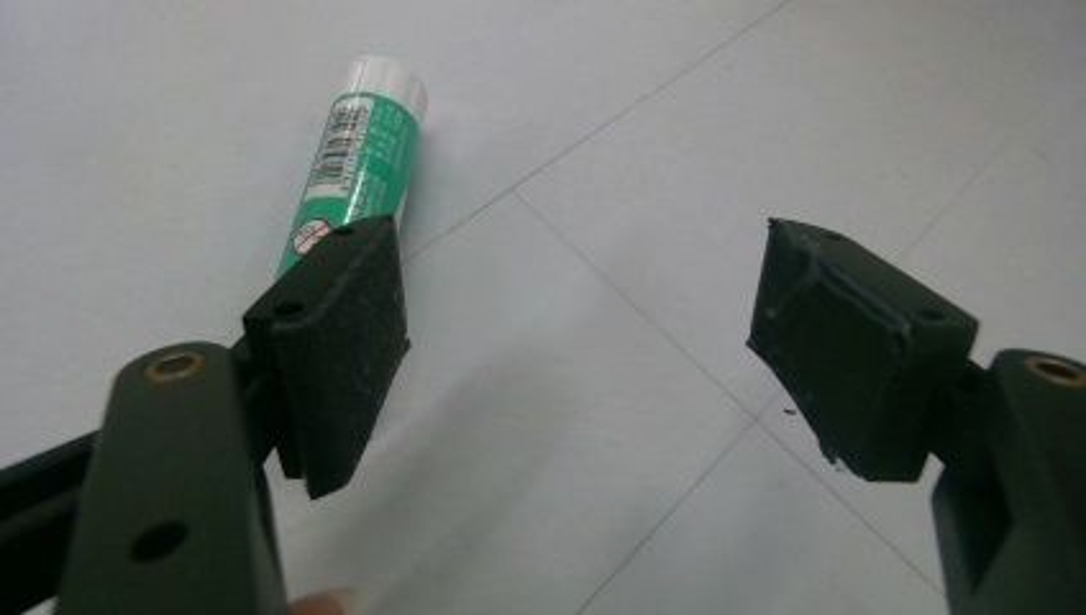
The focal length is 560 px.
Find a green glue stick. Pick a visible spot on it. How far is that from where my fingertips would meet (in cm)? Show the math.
Where the fingertips would meet: at (567, 283), depth ≈ 10.8 cm
Green glue stick: at (359, 172), depth ≈ 13.5 cm
Ahead = object depth - fingertip depth = 13.5 - 10.8 = 2.7 cm
Right of the fingertips ≈ -4.9 cm
Down from the fingertips ≈ -2.8 cm
Straight-line distance = √(ahead² + right² + down²) = √(2.7² + (-4.9)² + (-2.8)²) = 6.3 cm
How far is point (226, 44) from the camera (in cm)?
18.6
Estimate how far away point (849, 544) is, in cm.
12.6
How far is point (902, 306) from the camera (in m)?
0.076
